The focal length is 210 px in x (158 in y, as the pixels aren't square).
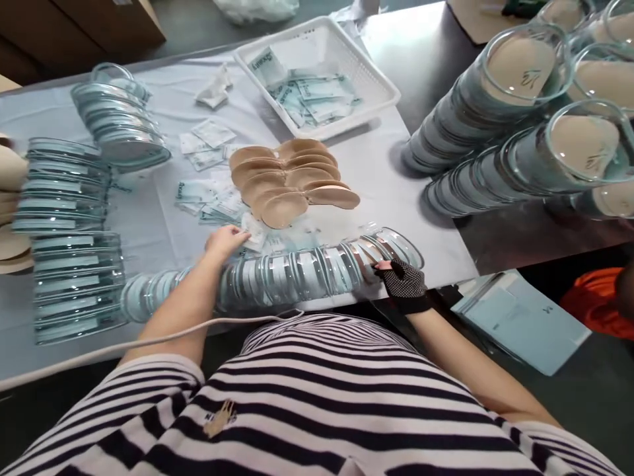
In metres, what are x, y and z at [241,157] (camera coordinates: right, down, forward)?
(-0.207, -0.293, 0.558)

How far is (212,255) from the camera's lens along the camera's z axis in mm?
417

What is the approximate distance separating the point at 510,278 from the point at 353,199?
1.740 ft

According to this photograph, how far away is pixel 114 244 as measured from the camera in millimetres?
591

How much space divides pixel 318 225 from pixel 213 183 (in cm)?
36.4

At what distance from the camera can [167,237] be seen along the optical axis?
63.4cm

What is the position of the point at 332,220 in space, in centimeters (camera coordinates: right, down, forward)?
(4.4, -6.8, 61.3)

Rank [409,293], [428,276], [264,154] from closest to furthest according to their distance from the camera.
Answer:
[409,293], [264,154], [428,276]

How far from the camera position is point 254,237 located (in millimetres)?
544

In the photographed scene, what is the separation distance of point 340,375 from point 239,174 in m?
0.573

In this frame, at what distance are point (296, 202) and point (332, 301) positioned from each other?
0.385 m

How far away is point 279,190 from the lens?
0.548 meters

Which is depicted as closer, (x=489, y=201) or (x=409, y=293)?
(x=409, y=293)

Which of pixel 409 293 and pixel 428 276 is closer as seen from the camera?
pixel 409 293

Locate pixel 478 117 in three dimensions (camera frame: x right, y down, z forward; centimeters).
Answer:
(29.4, -29.1, 37.7)

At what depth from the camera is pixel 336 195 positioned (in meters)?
0.559

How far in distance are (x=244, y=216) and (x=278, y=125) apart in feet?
1.358

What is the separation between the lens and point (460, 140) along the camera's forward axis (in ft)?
1.468

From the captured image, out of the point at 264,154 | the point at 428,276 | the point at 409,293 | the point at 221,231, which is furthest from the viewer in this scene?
the point at 428,276

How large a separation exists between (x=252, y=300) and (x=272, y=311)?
141 millimetres

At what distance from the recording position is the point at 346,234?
606mm

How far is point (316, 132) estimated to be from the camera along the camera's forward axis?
0.561 meters

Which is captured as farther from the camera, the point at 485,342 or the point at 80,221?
the point at 485,342
